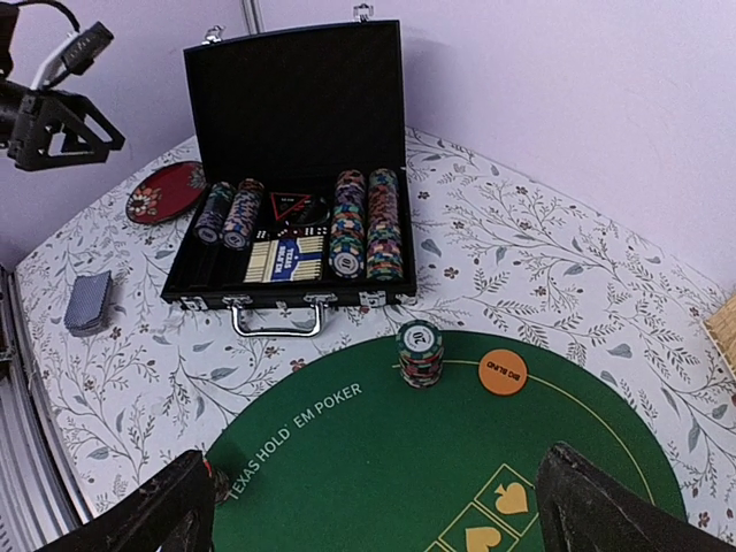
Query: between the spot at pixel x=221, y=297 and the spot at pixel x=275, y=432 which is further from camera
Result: The spot at pixel x=221, y=297.
